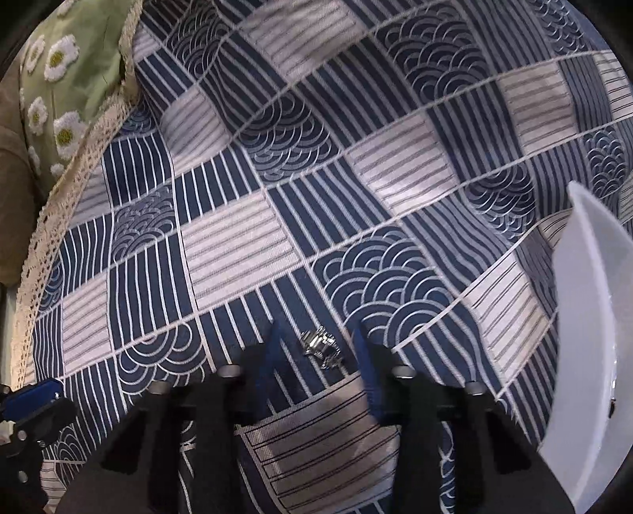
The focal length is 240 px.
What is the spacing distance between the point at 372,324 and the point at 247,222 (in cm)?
10.8

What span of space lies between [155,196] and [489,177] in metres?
0.30

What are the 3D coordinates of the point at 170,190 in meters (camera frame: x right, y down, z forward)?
(-0.133, -0.067, 0.190)

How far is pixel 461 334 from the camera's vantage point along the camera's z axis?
0.12 meters

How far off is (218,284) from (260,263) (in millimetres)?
30

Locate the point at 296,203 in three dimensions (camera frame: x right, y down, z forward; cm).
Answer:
(-1.3, -4.4, 17.5)

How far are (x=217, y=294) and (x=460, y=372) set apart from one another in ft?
0.51

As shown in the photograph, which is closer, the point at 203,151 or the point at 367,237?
the point at 367,237

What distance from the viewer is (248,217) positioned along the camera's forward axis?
16.9 centimetres

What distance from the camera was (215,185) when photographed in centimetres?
18.8

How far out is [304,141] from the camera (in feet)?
0.62

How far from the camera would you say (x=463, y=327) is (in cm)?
12.7

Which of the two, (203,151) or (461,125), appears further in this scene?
(203,151)

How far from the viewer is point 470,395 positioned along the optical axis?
0.06m

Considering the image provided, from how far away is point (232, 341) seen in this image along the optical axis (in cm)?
12.7

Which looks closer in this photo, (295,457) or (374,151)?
(295,457)

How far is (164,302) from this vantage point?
0.14 meters
